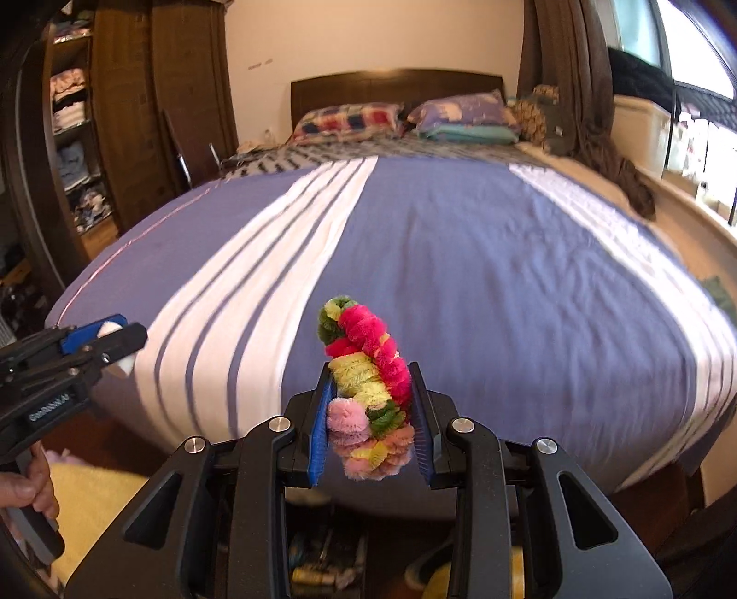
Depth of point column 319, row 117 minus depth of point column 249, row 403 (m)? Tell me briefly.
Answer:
1.207 metres.
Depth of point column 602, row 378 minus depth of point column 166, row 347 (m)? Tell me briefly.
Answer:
-0.069 metres.
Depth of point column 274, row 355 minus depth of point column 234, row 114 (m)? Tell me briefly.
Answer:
-1.517 metres.
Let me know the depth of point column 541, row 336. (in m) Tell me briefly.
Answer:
Somewhere near 0.215 metres.
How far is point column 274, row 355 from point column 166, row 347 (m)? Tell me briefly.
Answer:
Just about 0.138 metres.
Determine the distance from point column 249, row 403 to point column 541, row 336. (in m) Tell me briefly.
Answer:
0.256 metres
